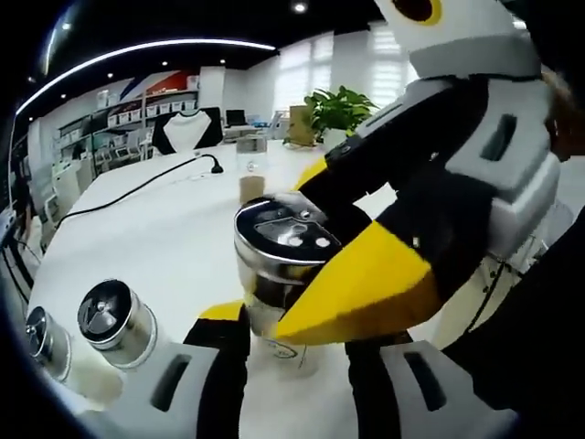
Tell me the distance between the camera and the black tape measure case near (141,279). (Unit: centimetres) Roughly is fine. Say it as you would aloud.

not in the image

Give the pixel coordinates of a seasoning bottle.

(265,291)

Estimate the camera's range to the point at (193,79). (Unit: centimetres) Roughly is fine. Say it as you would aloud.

three hundred twenty-five centimetres

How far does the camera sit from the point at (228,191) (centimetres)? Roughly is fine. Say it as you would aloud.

forty centimetres

